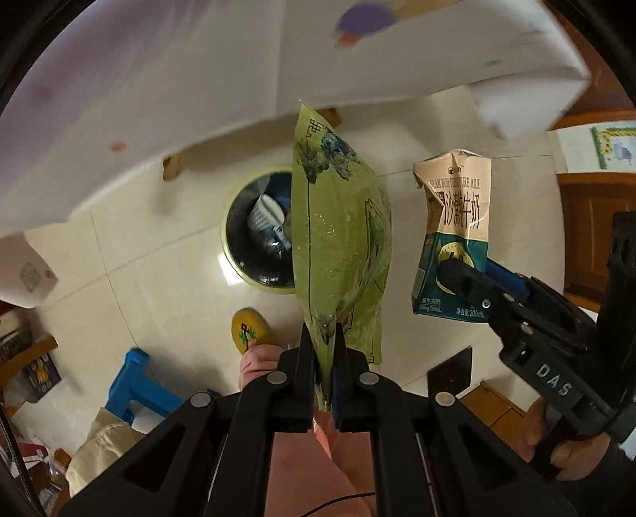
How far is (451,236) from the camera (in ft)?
0.431

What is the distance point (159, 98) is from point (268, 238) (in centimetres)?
53.4

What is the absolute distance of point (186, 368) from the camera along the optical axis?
69.2 centimetres

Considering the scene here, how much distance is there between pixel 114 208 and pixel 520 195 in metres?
1.642

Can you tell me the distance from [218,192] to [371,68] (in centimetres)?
59.4

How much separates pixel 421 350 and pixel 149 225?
3.392ft

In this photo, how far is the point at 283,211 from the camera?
0.619 m

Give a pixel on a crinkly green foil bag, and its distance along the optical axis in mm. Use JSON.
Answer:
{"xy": [338, 238], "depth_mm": 102}

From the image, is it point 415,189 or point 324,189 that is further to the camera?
point 415,189

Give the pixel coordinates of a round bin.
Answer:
(238, 246)

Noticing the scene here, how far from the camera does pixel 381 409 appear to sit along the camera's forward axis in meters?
0.063

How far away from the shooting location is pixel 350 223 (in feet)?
0.357

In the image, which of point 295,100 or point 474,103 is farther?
point 474,103

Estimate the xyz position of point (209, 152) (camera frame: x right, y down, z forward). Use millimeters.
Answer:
(-307, -333, 591)

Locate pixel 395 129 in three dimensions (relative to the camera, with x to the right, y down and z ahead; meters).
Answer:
(0.256, -0.454, 0.672)

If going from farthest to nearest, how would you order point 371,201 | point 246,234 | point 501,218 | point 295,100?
point 501,218 → point 246,234 → point 295,100 → point 371,201

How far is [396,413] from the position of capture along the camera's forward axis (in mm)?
60

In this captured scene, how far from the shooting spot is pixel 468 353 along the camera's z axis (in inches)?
36.91

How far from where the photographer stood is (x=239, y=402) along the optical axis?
0.065 m
